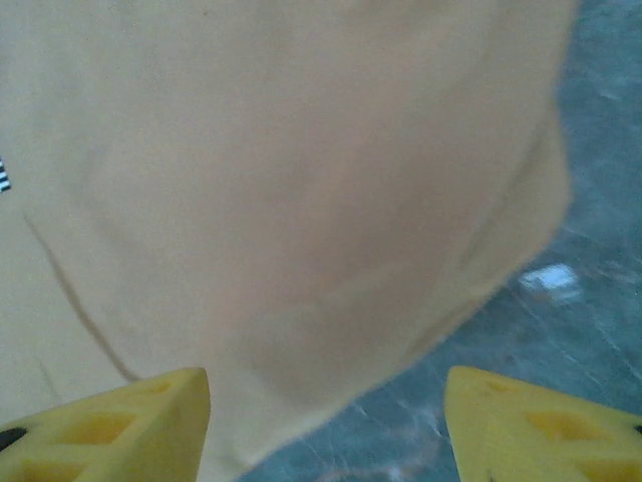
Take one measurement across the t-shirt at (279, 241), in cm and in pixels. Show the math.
Physical span ≈ 17.3 cm
Endpoints: (43, 241), (546, 241)
Apparent span = 546 - 43 = 503 px
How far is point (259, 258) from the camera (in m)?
0.13
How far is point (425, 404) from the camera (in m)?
0.13
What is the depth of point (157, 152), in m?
0.13
